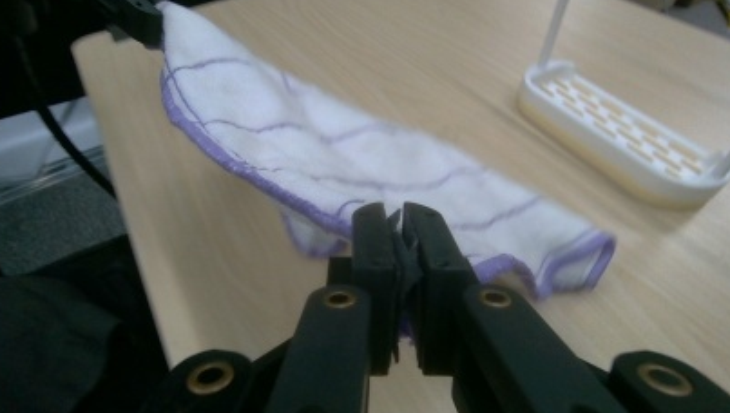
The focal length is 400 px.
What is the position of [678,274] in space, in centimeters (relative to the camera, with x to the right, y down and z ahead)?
(19.2, 4.2, 24.4)

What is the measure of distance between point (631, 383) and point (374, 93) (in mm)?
341

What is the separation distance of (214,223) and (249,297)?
6.6 cm

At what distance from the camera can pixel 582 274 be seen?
9.18 inches

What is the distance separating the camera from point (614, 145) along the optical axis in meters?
0.28

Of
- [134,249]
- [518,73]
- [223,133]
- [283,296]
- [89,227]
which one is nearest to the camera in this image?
[223,133]

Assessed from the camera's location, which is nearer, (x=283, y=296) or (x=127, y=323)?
(x=283, y=296)

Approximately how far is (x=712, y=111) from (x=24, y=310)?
1.880ft

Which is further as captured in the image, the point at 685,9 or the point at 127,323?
the point at 685,9

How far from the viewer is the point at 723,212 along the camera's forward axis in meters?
0.28

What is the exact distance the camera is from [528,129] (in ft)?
1.09

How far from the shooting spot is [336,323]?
0.06 m

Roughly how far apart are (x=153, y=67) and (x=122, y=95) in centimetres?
4.8

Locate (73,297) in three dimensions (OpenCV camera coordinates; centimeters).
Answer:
(-22.2, 7.0, 29.2)

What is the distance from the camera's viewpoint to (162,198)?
0.29 meters

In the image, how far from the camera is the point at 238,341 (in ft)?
0.72

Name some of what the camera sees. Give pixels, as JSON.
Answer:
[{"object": "purple hem", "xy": [326, 220]}]

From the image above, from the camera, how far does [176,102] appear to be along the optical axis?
0.571ft
